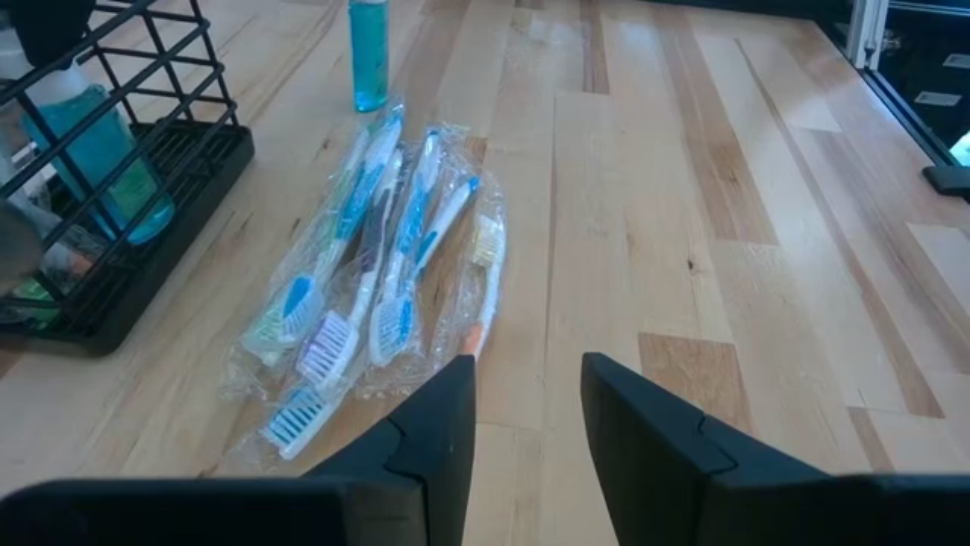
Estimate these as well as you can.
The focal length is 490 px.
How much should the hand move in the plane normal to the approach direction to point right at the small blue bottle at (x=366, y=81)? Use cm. Shift 9.3cm left and 6.7cm up.
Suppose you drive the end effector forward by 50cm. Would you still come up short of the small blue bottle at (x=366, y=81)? no
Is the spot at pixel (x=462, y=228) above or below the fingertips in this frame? In the frame, the spot at pixel (x=462, y=228) is above the fingertips.
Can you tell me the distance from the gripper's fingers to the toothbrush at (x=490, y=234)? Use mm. I'd put it at 149mm.
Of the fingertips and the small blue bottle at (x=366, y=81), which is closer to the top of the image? The small blue bottle at (x=366, y=81) is closer to the top edge than the fingertips.
